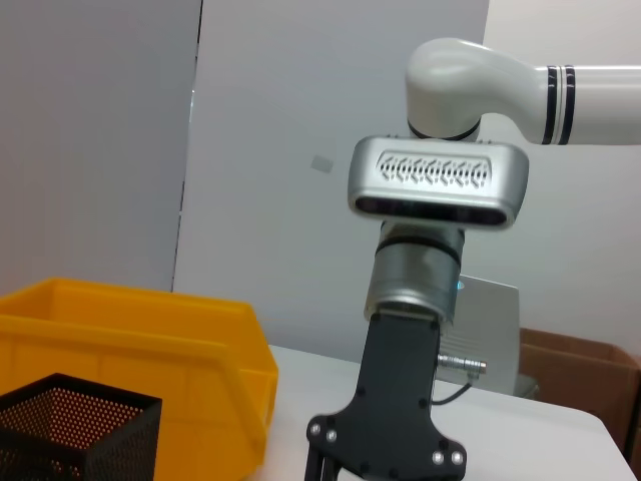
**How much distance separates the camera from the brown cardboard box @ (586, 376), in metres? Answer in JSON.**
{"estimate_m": 2.46}

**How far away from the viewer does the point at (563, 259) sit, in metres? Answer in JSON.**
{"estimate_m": 2.77}

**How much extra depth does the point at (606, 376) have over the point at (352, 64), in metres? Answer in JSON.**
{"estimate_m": 1.56}

